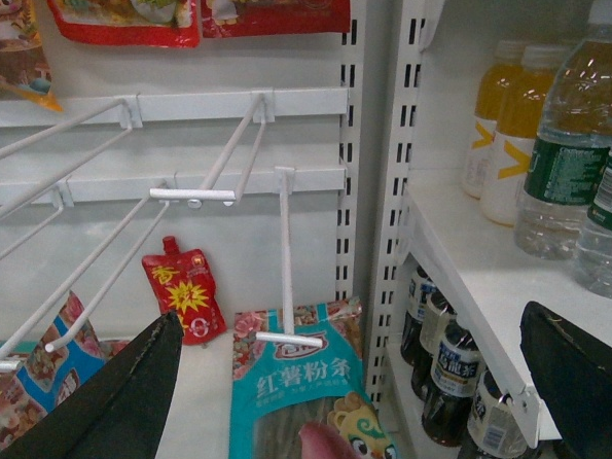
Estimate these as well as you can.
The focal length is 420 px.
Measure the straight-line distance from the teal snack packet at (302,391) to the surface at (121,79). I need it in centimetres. 42.1 cm
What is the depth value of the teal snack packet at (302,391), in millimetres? 503 mm
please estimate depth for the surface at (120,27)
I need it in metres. 0.417 m
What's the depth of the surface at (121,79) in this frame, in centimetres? 46.7 cm
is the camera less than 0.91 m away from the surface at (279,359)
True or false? true
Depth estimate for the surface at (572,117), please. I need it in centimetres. 33.7 cm
